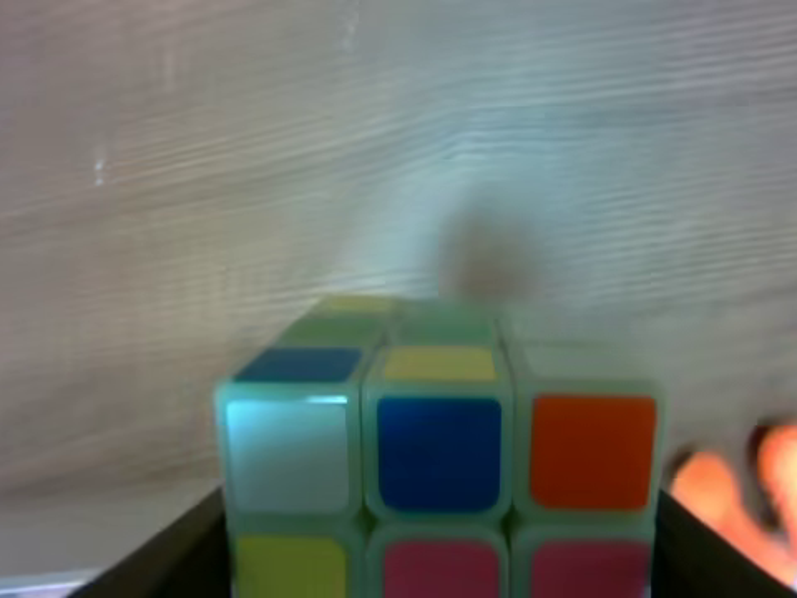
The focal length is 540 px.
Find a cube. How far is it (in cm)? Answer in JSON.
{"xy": [435, 417], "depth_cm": 6.4}
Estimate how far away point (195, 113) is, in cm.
27.7
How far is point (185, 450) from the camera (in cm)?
29.6
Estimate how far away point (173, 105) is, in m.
0.28
